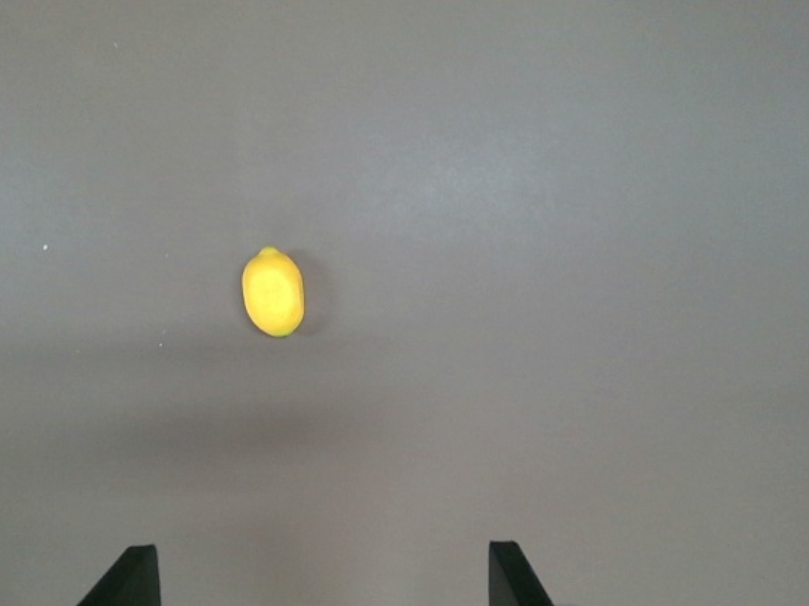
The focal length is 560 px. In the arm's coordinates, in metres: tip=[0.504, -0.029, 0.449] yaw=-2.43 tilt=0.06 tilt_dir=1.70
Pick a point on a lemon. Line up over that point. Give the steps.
Lemon: at (272, 281)
Spot straight below the gripper: (359, 336)
Gap right in the image ≈ -0.082 m
Gap up in the image ≈ 0.063 m
Image right, in the arm's axes = (cos(yaw), sin(yaw)) = (cos(-2.43), sin(-2.43)) = (-0.757, -0.653)
Image up, in the arm's axes = (-sin(yaw), cos(yaw)) = (0.653, -0.757)
Move = gap right × image right + gap up × image up = -0.082 × (-0.757, -0.653) + 0.063 × (0.653, -0.757) = (0.103, 0.006) m
Target = tip + move = (0.504, -0.029) + (0.103, 0.006) = (0.607, -0.023) m
Distance to move = √(0.103² + 0.006²) = 0.103 m
Lined up to begin with (within 0.02 m)? 0.103 ≥ 0.02, so no
